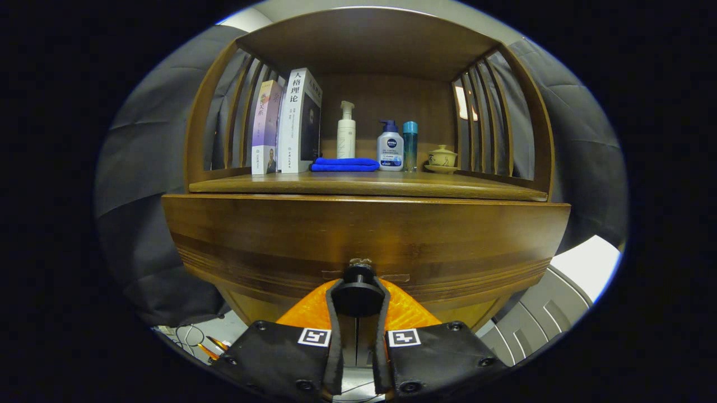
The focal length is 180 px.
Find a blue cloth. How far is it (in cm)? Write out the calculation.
Pixel: (347, 164)
Endpoints: (312, 164), (378, 164)
Apparent size = 378 - 312 = 66 px
Real size ≈ 13.1 cm
Distance = focal length · real size / apparent size = 180 · 13.1 / 66 = 35.7 cm
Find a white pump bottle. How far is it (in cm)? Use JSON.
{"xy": [347, 123], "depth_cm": 37.5}
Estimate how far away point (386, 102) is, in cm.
44.6
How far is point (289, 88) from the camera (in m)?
0.261
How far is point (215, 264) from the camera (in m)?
0.173
